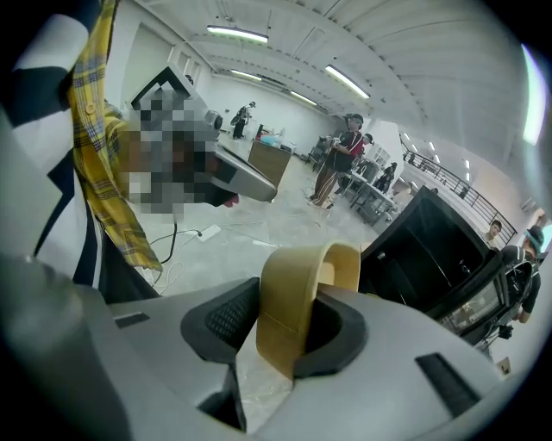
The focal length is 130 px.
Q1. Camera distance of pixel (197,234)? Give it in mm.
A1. 968

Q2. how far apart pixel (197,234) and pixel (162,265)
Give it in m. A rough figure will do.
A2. 0.36

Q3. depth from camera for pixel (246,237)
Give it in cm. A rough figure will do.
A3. 116

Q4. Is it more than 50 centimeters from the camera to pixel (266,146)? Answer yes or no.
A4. yes

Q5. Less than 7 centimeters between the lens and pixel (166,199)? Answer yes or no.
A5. no

